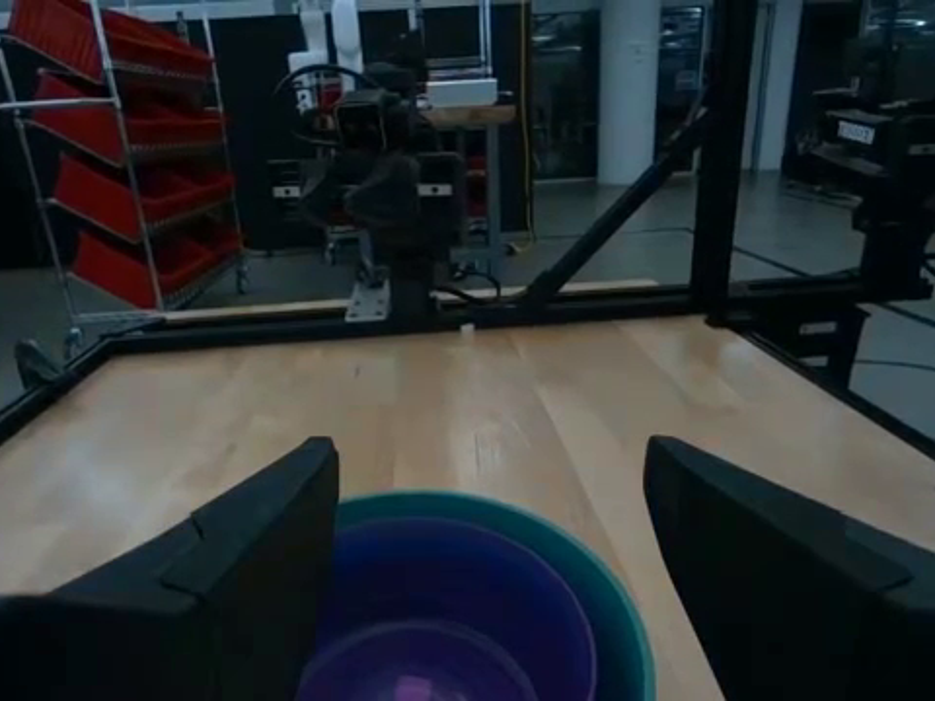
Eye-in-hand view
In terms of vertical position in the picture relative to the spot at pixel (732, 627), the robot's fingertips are further up.
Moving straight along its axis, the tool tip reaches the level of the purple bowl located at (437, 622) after 0.098 meters.
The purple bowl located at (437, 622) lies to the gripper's left.
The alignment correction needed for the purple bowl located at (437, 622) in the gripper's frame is 0.013 meters left and 0.125 meters down.
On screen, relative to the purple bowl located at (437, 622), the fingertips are higher.
